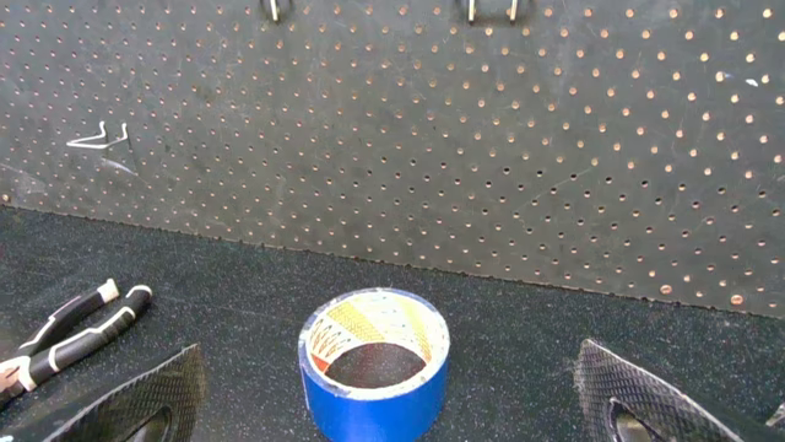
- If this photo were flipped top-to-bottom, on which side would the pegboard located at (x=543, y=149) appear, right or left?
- right
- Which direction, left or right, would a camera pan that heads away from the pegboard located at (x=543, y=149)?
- left
